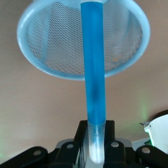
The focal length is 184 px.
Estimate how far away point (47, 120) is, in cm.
47.6
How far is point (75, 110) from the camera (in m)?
0.445
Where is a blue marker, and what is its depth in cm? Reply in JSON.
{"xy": [93, 77], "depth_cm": 13.1}
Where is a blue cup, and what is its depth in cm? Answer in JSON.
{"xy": [64, 30], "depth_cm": 17.5}
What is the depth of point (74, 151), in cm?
11.1
